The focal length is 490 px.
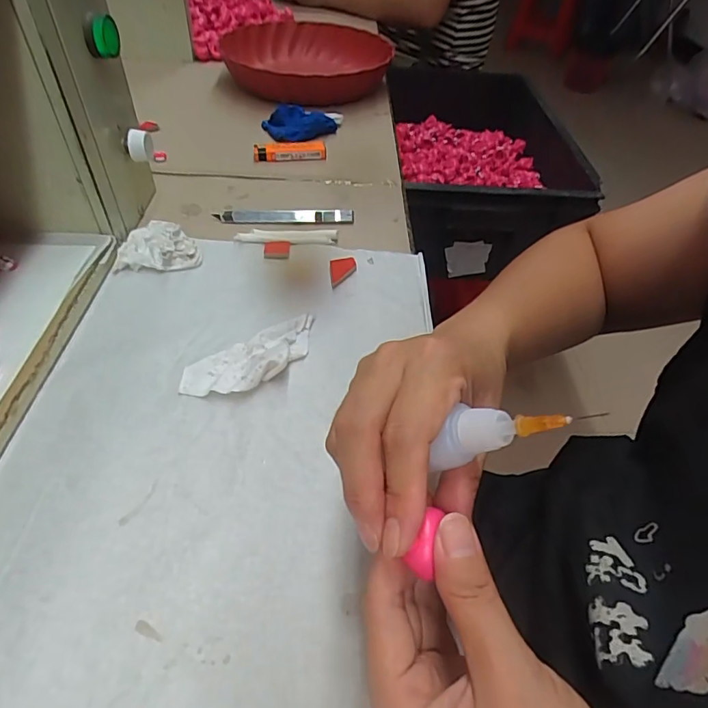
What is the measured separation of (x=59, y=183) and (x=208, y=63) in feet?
1.66

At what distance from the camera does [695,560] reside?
0.23 m

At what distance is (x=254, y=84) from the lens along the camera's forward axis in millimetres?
638

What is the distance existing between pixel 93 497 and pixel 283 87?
21.99 inches

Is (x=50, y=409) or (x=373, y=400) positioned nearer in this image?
(x=373, y=400)

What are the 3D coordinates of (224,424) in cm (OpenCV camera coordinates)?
(-8.1, 4.4, 30.4)

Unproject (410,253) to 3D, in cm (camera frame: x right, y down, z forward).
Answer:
(5.1, -9.0, 44.0)

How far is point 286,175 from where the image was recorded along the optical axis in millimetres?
531

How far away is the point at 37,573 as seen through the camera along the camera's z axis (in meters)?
0.24

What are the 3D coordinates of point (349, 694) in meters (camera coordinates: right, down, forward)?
(-0.002, 0.149, 0.214)

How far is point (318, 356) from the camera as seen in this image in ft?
1.13

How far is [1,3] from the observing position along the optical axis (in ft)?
0.95

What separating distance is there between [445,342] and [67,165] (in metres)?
0.33

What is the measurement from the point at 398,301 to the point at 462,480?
8.51 inches

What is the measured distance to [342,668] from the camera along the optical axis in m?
0.22

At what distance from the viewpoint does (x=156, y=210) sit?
470mm

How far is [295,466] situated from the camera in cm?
28.7

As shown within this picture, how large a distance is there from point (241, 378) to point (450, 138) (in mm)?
770

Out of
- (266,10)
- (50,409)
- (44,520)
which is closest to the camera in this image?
(44,520)

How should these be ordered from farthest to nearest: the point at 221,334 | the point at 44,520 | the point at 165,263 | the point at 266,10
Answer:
the point at 266,10
the point at 165,263
the point at 221,334
the point at 44,520

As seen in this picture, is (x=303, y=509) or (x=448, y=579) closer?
(x=448, y=579)

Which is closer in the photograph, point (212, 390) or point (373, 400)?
point (373, 400)

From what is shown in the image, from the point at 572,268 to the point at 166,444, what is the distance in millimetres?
293
